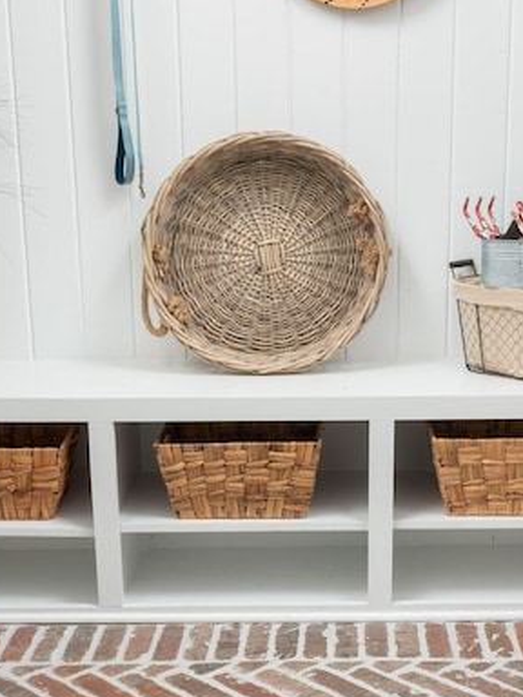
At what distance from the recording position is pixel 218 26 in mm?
3021

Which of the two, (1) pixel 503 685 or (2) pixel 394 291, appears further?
(2) pixel 394 291

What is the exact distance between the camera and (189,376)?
9.58 ft

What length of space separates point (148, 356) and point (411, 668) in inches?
45.1

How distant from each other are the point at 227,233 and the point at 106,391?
0.54m

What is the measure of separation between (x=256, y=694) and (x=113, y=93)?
159cm

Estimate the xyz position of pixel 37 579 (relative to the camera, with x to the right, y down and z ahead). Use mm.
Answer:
(-591, 614, 3021)

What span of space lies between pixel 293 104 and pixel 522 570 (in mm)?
1376

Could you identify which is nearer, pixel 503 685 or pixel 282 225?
pixel 503 685

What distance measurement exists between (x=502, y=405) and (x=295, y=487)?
0.54 meters

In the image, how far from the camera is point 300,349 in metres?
2.94

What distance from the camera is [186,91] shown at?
305cm

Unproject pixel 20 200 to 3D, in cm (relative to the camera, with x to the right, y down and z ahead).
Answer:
(-63, -39, 312)

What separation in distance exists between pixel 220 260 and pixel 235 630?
95 centimetres

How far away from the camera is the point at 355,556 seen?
3.11 m

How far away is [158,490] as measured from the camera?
10.1 ft

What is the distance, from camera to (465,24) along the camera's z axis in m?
2.98

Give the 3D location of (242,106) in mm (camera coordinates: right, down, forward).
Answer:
(-46, -631, 3052)

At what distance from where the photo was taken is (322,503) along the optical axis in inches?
116

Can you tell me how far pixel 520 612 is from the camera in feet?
9.01

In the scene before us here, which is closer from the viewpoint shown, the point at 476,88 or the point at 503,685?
the point at 503,685
